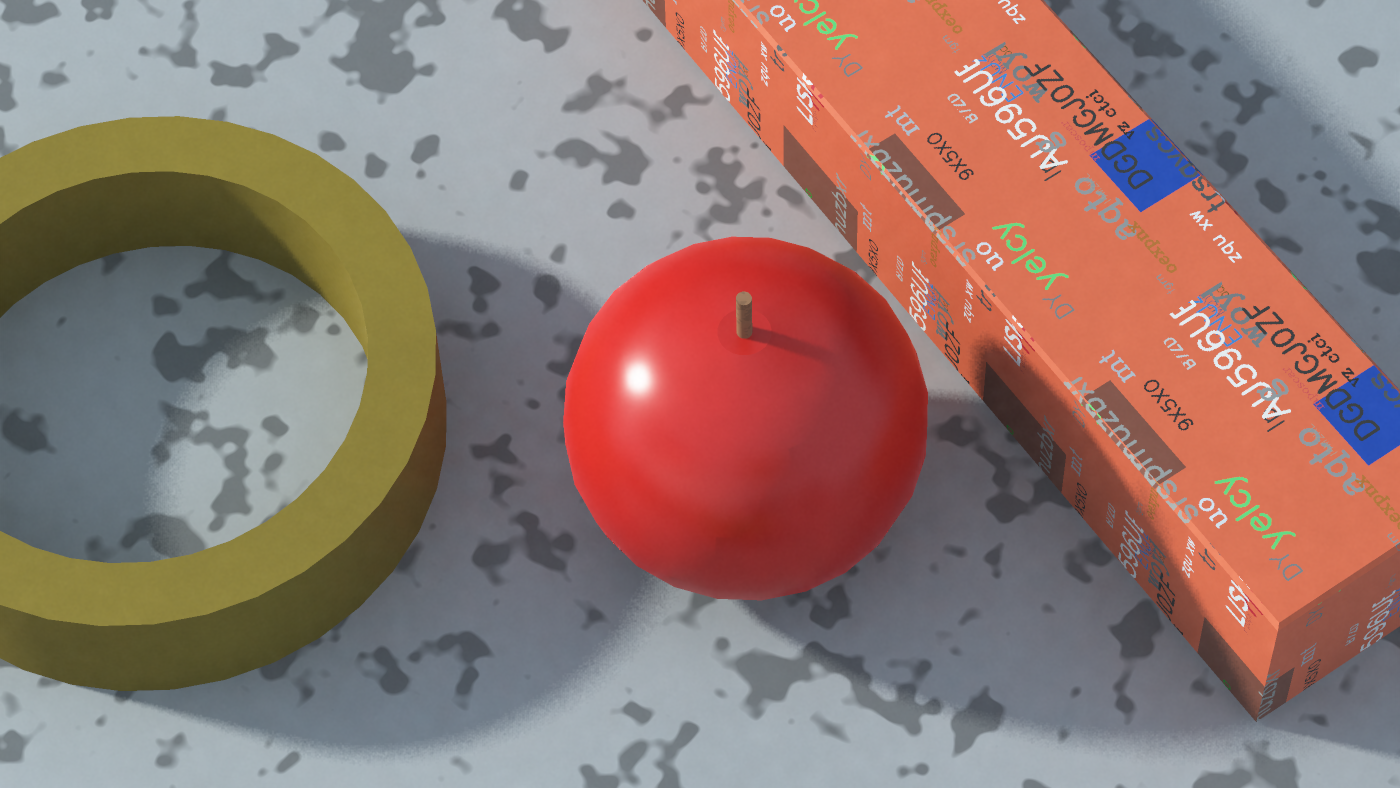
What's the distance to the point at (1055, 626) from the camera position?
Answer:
About 66.3 cm from the camera.
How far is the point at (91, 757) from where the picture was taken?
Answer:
65.5 cm or so.
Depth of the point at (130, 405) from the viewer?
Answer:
Somewhere near 68.8 cm.
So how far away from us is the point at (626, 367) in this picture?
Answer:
It's roughly 63.2 cm from the lens.
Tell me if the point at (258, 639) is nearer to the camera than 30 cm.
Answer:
nope
